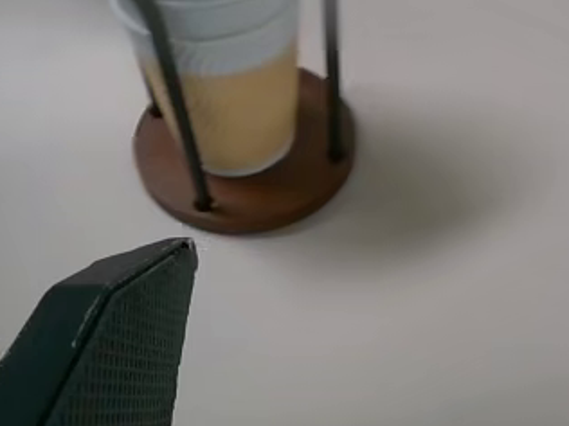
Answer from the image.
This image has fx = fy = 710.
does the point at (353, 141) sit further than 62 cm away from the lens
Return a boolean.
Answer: false
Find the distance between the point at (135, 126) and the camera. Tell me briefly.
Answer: I'd say 35.9 cm.
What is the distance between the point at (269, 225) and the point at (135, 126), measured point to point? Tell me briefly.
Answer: Best guess: 9.3 cm.
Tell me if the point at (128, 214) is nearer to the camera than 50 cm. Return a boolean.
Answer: true
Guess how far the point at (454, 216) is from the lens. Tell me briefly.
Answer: 31.4 cm from the camera.
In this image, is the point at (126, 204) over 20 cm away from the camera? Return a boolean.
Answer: true
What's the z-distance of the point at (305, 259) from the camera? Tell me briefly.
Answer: 30.8 cm or so.
